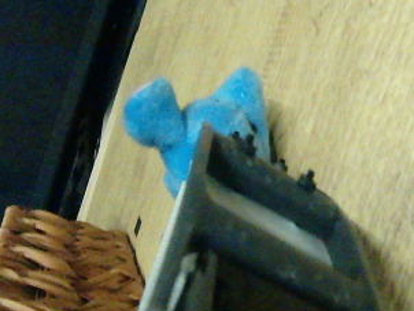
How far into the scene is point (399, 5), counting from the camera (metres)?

Roughly 0.107 m.

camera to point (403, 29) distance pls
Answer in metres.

The depth is 0.103 m.

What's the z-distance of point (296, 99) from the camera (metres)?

It's about 0.144 m away.

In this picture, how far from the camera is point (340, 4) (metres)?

Close to 0.132 m.

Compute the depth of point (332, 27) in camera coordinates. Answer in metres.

Point (332, 27) sits about 0.133 m away.

